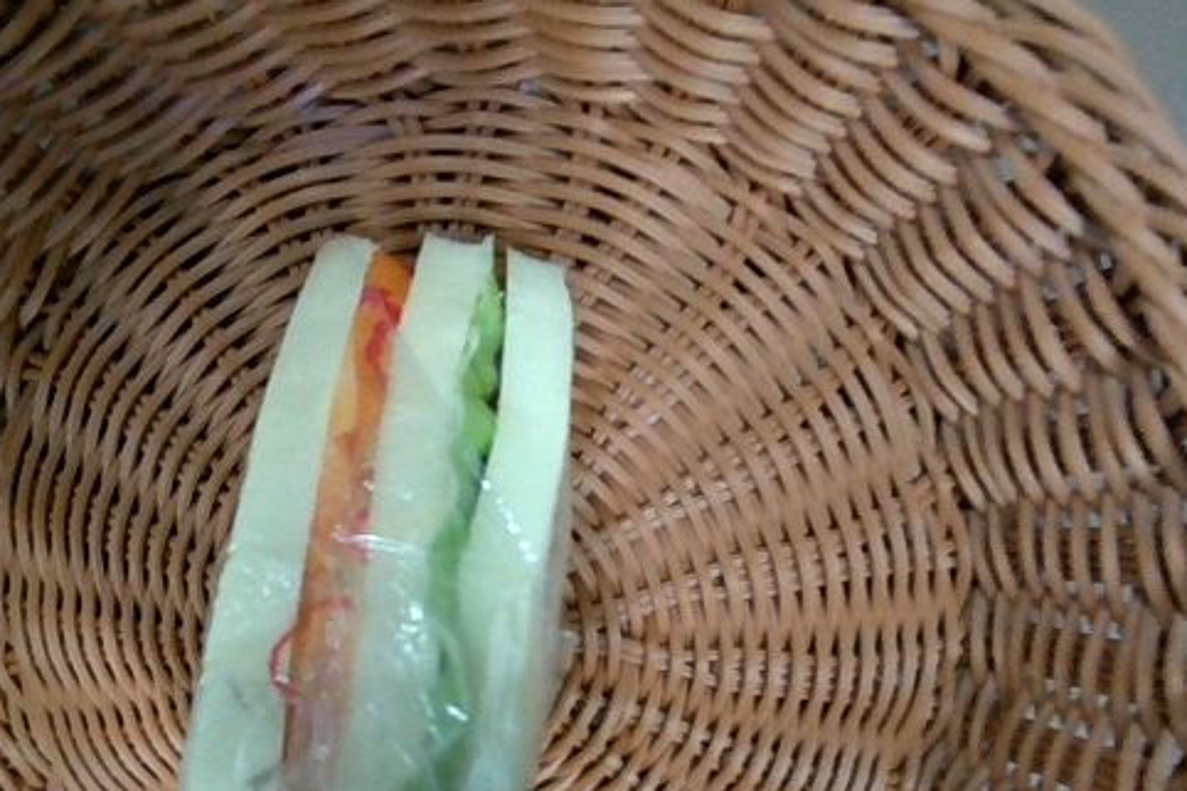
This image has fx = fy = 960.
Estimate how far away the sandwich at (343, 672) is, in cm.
13.8
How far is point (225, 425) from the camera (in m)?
0.20
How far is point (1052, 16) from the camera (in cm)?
13.5
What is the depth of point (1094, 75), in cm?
13.6
